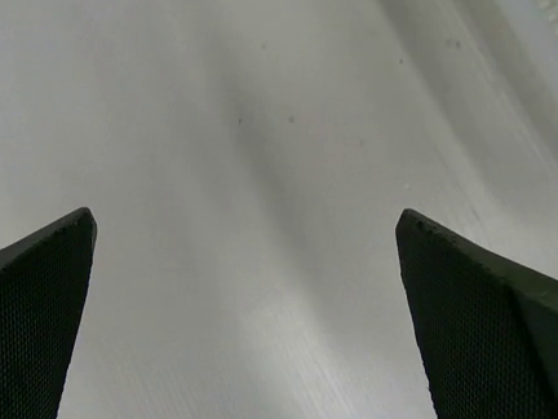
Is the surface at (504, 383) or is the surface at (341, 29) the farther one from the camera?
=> the surface at (341, 29)
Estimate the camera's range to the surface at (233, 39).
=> 344mm
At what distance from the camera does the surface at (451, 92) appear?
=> 328mm
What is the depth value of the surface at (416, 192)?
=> 326mm
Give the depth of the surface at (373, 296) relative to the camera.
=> 325mm
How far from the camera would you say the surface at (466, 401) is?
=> 102mm
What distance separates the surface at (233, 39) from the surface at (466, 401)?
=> 295mm
